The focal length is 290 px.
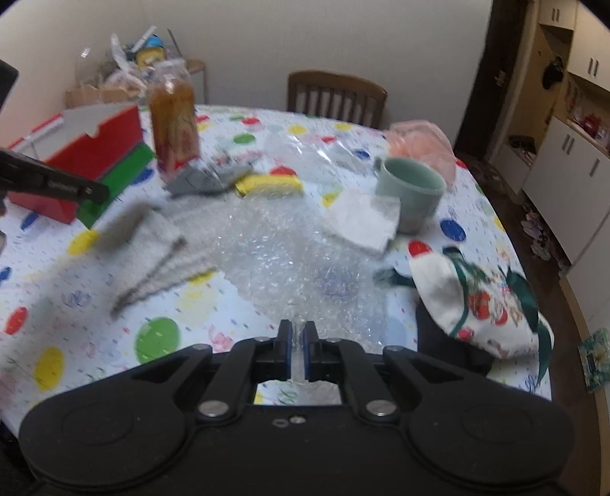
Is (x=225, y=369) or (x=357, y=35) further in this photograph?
(x=357, y=35)

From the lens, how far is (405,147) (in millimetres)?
429

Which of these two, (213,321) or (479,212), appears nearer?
(213,321)

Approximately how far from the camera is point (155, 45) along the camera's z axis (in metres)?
0.911

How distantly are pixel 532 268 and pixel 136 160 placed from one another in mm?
2114

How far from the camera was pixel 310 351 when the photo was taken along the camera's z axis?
0.355 ft

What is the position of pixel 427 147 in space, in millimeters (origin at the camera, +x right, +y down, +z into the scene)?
(203, -177, 393)

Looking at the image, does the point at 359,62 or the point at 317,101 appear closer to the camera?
the point at 359,62

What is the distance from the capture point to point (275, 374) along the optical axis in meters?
0.099

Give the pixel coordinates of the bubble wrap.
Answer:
[289,267]

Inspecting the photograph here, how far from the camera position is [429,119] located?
1116 mm

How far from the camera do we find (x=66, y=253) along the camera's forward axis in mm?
271

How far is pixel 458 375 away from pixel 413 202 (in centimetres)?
26.6

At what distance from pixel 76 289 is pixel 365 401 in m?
0.314

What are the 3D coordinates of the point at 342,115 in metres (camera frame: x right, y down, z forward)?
(0.198, -0.656, 1.170)

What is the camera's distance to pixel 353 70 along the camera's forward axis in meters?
1.030

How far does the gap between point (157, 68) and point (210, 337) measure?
334 mm

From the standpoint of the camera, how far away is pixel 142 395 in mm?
60
